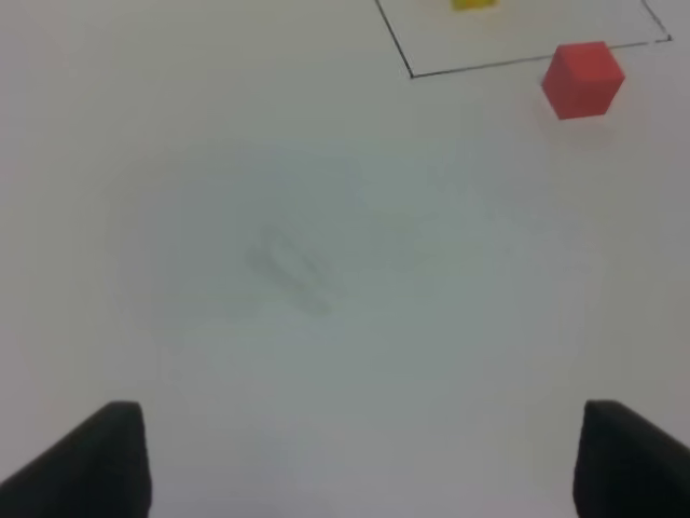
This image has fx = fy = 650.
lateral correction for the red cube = Right: 0.15 m
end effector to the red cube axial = 0.35 m
